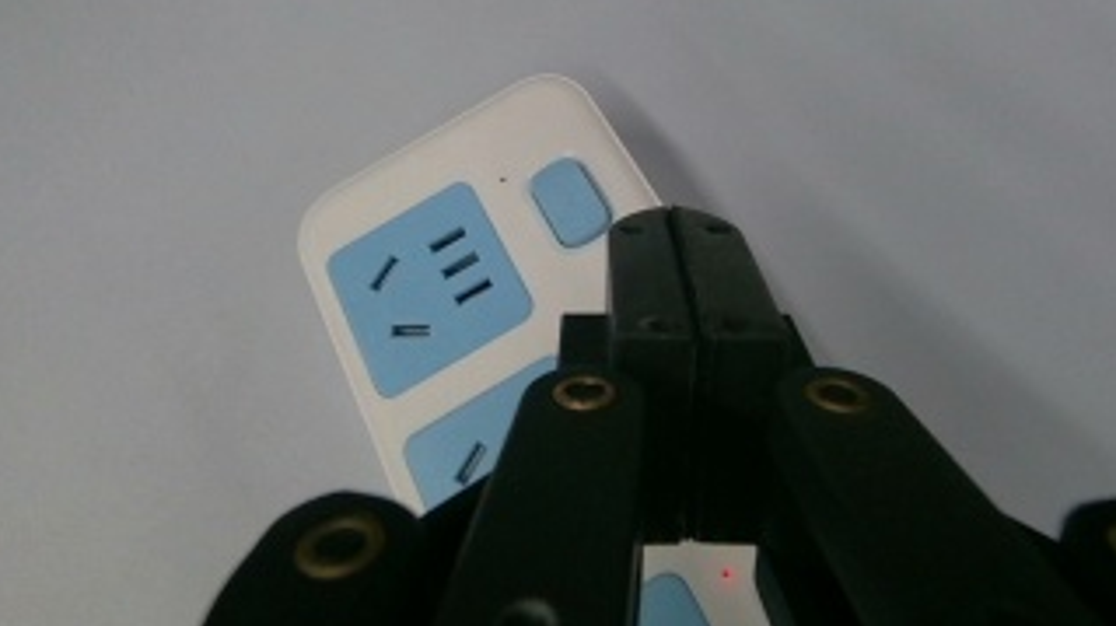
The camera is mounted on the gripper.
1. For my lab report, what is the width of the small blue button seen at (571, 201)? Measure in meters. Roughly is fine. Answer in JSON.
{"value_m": 0.01}
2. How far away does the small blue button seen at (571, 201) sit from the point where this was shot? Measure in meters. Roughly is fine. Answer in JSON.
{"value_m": 0.15}
